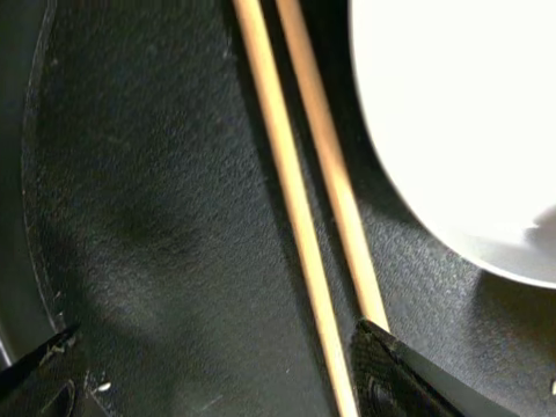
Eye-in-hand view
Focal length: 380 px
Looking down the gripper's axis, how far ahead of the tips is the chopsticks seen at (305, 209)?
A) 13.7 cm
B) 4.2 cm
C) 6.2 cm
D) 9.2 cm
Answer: B)
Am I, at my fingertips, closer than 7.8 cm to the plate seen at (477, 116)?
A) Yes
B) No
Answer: B)
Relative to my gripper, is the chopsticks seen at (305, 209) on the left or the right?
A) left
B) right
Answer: B)
